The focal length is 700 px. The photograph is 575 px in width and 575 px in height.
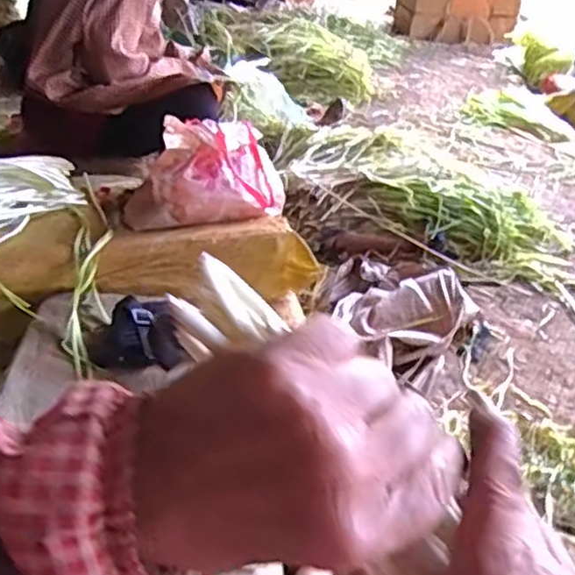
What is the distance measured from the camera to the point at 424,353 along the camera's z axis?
1.294m

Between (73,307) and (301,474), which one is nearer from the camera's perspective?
(301,474)

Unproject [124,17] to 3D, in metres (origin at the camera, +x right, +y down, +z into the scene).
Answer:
(-0.338, -0.563, 1.469)

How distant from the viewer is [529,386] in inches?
52.75

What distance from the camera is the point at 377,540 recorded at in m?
0.231

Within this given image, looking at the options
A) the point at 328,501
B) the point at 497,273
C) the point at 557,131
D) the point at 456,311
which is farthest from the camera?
the point at 557,131

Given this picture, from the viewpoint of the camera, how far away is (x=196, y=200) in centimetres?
119.5

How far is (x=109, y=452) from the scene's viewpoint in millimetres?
241

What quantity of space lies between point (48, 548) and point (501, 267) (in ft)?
5.232

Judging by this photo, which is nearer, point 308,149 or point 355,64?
point 308,149

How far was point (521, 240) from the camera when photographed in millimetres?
1783

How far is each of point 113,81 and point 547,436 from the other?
111.1 centimetres

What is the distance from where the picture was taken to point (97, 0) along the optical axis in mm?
1455

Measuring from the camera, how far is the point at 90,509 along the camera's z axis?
0.233 meters

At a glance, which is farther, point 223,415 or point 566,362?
point 566,362

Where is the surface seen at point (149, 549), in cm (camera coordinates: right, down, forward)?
(-4.7, 8.8, 24.0)

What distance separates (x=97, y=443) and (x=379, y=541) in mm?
100

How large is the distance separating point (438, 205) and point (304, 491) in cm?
150.8

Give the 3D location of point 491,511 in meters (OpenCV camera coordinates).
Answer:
(0.072, 0.079, 0.247)

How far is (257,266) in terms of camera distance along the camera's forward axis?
47.76 inches

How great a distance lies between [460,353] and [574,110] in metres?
1.662

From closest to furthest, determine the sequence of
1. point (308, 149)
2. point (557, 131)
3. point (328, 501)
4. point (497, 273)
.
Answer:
point (328, 501) → point (497, 273) → point (308, 149) → point (557, 131)

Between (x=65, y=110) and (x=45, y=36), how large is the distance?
0.159 meters
